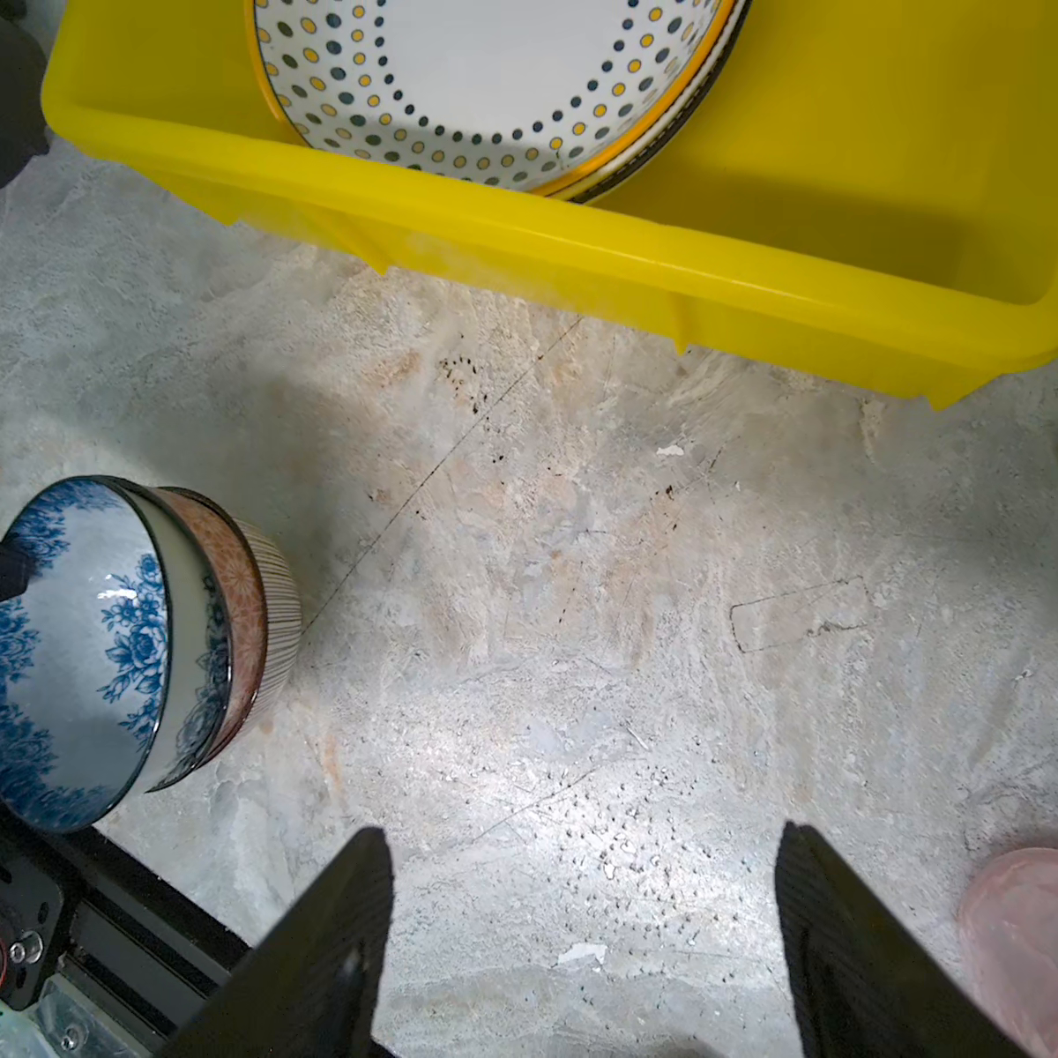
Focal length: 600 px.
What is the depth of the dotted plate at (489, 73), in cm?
23.9
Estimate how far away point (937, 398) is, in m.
0.212
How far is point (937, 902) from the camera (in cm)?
22.2
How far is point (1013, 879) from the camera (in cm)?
20.0
